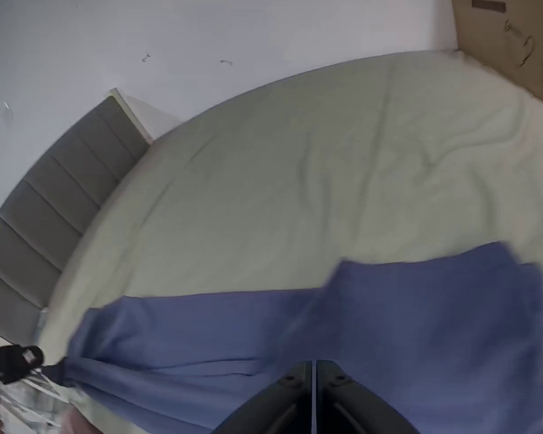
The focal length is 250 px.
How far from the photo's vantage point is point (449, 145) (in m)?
0.300

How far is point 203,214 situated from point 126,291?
0.642 feet

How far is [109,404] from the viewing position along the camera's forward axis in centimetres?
22.6

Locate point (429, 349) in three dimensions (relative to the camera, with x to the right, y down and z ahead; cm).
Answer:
(11.4, 9.5, 14.2)

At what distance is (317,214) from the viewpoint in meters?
0.309

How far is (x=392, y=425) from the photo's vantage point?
0.150 feet

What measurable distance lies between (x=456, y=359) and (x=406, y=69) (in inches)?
29.78

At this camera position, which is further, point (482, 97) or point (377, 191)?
point (482, 97)

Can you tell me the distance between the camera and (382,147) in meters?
0.353

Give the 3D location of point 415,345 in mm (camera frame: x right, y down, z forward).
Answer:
(106, 94, 150)

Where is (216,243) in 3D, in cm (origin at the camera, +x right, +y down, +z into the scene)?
(-7.9, 3.7, 35.8)

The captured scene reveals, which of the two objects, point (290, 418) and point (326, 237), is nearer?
point (290, 418)

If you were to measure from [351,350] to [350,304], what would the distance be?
0.141 ft

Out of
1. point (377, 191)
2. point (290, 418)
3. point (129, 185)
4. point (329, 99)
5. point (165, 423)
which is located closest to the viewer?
point (290, 418)

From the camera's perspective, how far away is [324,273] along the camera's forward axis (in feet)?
0.808

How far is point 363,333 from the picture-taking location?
0.579 feet

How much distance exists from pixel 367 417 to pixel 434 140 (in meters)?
0.388

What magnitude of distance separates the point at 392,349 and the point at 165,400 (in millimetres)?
228

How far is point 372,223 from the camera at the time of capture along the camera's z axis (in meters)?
0.264

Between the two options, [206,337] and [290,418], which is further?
[206,337]

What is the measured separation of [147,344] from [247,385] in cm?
15.9

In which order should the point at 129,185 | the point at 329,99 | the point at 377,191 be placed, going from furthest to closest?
the point at 129,185 → the point at 329,99 → the point at 377,191

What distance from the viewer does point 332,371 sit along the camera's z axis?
84 mm
